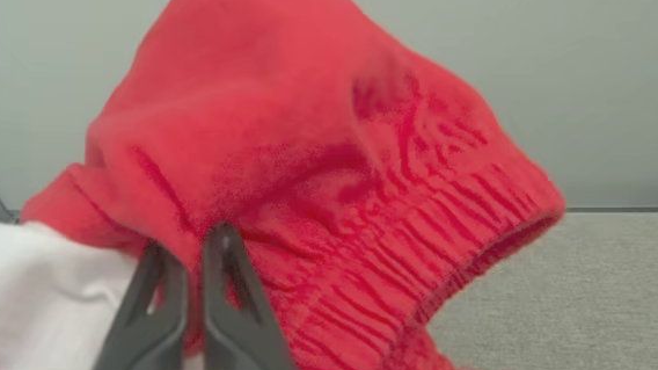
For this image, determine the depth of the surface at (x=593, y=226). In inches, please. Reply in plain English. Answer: The estimated depth of the surface at (x=593, y=226) from the camera is 17 inches.
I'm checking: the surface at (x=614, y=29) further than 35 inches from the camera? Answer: No
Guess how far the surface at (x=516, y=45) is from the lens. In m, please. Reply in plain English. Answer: In this image, the depth of the surface at (x=516, y=45) is roughly 0.65 metres.
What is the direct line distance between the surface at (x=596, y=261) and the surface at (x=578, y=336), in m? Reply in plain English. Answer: The surface at (x=578, y=336) lies at a distance from the surface at (x=596, y=261) of about 0.07 metres.
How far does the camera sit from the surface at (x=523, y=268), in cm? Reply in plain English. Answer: From the lens, the surface at (x=523, y=268) is about 40 centimetres away.
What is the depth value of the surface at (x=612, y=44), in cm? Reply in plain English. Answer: From the lens, the surface at (x=612, y=44) is about 65 centimetres away.
